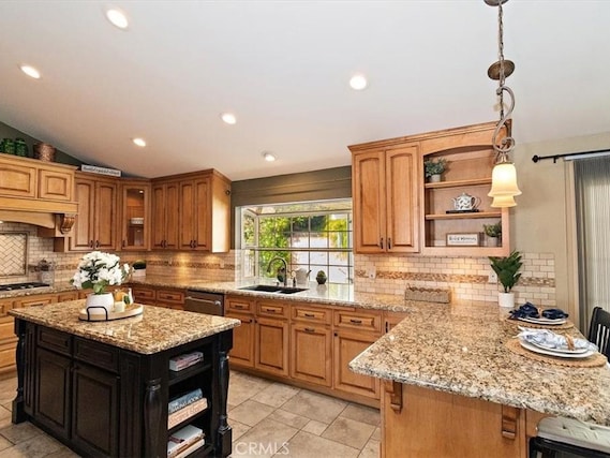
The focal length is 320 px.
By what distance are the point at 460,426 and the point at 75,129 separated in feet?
15.8

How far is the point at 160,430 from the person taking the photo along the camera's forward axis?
6.03ft

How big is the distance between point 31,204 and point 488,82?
191 inches

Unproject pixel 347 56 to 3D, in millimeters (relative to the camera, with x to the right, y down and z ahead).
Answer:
(304, -1207, 2220)

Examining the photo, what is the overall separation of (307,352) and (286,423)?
2.14ft

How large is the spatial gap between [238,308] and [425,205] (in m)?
2.25

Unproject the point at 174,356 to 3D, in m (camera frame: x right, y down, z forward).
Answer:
(-0.82, 0.80, 2.04)

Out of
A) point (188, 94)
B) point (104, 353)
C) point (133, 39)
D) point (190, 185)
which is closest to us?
point (104, 353)

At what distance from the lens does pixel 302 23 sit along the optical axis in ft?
6.66

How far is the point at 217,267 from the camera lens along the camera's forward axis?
15.5ft

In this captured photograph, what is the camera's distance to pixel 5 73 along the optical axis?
3201 millimetres

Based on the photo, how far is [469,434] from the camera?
1422 millimetres

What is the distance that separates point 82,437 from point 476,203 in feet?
11.6

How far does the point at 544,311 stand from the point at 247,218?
369 centimetres

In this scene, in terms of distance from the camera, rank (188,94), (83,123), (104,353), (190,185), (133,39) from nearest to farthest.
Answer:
(104,353) → (133,39) → (188,94) → (83,123) → (190,185)

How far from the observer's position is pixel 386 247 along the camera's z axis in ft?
9.94

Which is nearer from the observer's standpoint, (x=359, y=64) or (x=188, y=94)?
(x=359, y=64)

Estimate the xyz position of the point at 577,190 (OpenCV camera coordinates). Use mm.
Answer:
(2217, -314, 2504)

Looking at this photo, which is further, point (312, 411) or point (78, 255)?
point (78, 255)

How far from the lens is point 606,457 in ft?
3.76

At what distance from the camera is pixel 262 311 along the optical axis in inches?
135

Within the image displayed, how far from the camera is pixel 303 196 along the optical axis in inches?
158

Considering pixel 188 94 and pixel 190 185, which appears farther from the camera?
pixel 190 185
